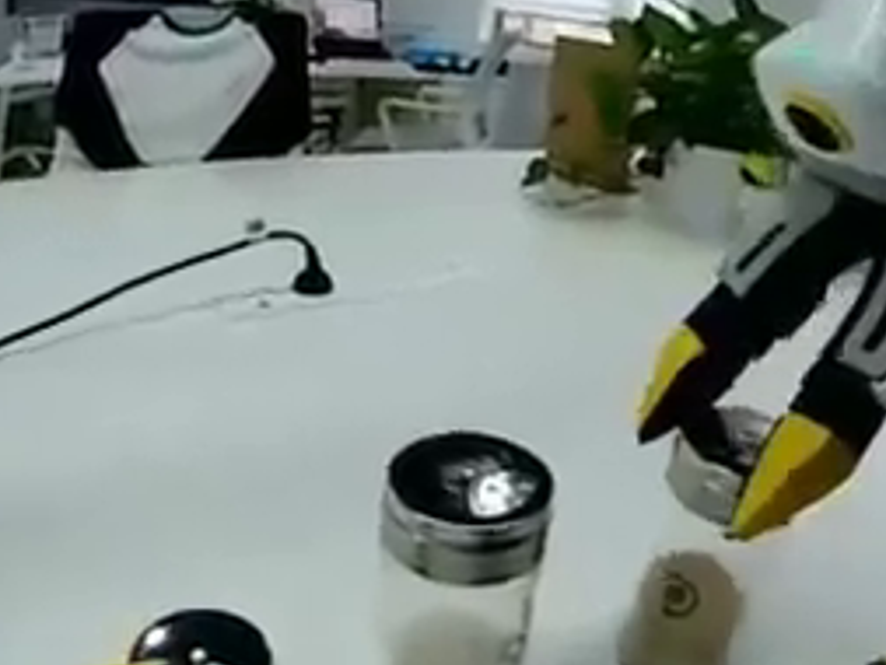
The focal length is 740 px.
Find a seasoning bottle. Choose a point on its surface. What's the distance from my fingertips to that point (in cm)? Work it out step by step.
Where the fingertips would meet: at (517, 633), depth ≈ 12.4 cm
Seasoning bottle: at (464, 495), depth ≈ 21.6 cm
Forward = object depth − fingertip depth = 21.6 − 12.4 = 9.2 cm
Right of the fingertips ≈ -1.8 cm
Down from the fingertips ≈ -0.7 cm
Straight-line distance = √(forward² + right² + down²) = √(9.2² + (-1.8)² + (-0.7)²) = 9.4 cm
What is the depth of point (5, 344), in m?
0.458
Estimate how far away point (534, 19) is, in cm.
376.0
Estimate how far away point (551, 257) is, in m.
0.847
